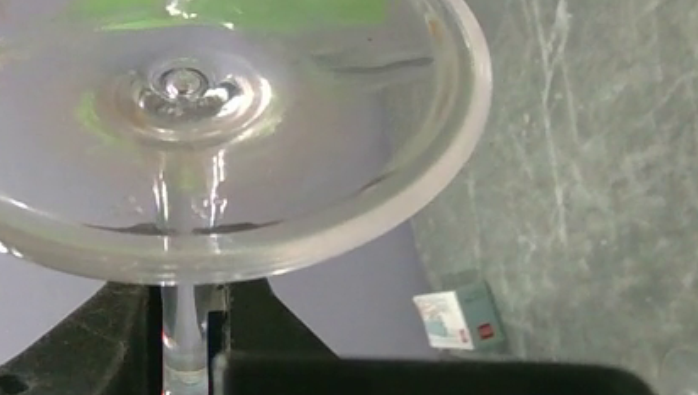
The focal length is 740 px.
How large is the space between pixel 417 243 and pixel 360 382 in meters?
0.811

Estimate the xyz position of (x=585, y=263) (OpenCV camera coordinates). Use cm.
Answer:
(15.7, 4.4, 53.4)

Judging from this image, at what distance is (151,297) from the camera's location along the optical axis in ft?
0.340

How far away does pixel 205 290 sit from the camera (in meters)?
0.105

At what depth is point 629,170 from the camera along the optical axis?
45.9 cm

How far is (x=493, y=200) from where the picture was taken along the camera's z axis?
635 millimetres

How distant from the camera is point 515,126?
0.567 m

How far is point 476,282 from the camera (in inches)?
27.65

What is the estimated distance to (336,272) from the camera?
846mm

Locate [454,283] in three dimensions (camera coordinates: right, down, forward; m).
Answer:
(0.102, 0.086, 0.774)

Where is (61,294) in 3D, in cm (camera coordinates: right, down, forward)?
(-31.6, 10.7, 77.6)

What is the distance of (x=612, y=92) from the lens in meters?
0.450

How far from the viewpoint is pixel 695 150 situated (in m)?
0.404
